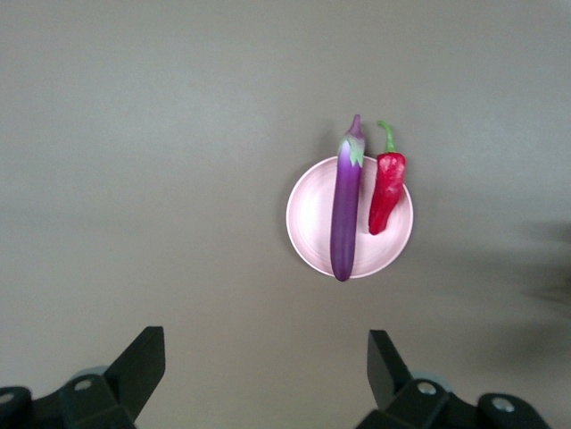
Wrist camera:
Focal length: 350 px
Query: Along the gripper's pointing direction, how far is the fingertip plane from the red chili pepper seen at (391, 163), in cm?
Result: 34.1 cm
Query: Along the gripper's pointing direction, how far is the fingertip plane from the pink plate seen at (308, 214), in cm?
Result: 40.6 cm
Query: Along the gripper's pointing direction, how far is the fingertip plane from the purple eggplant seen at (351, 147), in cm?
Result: 33.3 cm
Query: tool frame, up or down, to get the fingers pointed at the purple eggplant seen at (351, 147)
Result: Up
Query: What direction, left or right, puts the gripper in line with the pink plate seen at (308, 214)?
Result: Right
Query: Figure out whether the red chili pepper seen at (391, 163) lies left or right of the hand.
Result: Right
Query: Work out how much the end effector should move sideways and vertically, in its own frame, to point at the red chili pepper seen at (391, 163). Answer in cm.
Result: 15.7 cm right, 11.2 cm up
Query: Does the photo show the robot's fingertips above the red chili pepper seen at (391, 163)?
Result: No
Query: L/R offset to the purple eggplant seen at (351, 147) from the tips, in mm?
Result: 99 mm right
